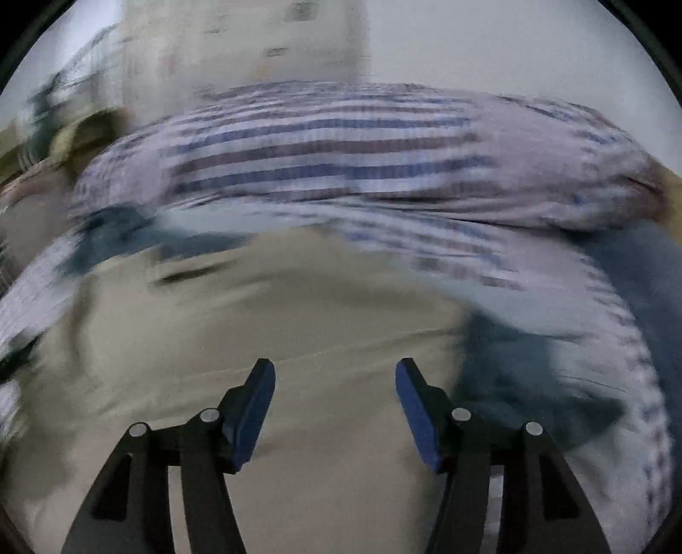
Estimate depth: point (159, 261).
274 millimetres.

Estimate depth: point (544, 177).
329 millimetres.

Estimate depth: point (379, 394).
182 millimetres.

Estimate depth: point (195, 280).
239 millimetres.

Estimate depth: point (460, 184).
387 millimetres.

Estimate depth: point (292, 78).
659 millimetres.

